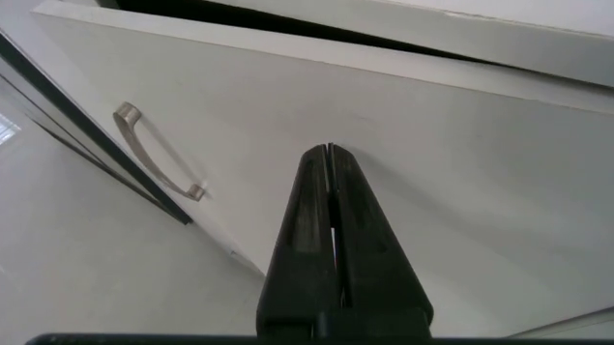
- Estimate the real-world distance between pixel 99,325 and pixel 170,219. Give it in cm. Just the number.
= 33.8
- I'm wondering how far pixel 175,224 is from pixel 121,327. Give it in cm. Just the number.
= 30.7
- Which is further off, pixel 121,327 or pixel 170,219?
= pixel 170,219
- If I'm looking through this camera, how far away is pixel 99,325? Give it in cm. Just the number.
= 87.7
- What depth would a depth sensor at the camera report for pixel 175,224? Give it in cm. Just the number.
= 99.1
